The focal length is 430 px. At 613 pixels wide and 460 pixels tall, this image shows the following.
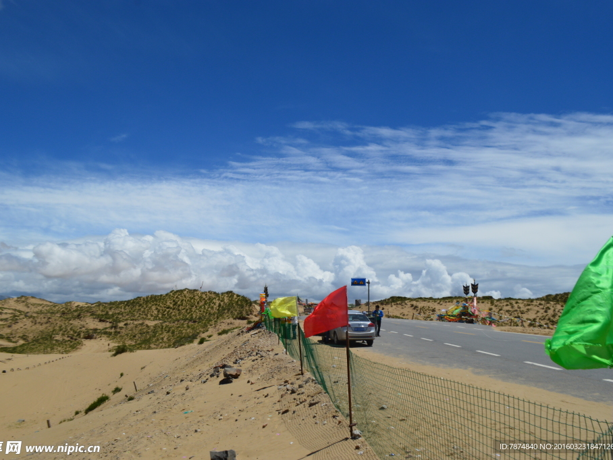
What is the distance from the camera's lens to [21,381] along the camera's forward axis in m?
29.9

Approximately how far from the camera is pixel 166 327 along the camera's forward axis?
2269 inches

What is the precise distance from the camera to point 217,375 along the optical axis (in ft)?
51.9

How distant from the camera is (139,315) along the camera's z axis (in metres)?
63.9

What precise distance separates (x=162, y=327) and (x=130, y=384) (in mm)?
31504

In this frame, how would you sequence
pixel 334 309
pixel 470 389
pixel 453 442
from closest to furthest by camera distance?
1. pixel 453 442
2. pixel 334 309
3. pixel 470 389

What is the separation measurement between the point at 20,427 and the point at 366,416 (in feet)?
67.1

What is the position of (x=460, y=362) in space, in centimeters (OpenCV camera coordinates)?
(516, 446, 1458)

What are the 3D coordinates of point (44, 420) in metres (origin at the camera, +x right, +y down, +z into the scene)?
(-13.39, 9.74, 21.98)

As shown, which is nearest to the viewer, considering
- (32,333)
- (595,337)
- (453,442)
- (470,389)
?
(595,337)

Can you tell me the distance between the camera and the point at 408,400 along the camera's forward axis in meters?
8.72

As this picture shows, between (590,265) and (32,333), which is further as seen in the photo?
(32,333)

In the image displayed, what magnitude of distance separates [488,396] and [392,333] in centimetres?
1858

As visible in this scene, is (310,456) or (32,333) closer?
(310,456)

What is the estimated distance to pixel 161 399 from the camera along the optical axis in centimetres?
1584

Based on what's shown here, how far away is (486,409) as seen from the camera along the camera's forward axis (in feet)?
26.2

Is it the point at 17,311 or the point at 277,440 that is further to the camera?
the point at 17,311

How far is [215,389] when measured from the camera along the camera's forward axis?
552 inches

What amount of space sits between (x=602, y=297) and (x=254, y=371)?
43.5 feet

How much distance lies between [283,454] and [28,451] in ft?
34.9

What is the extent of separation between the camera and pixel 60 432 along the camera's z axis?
52.8ft

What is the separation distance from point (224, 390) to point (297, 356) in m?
2.91

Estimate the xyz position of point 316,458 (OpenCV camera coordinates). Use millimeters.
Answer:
(154, 3643, 6897)
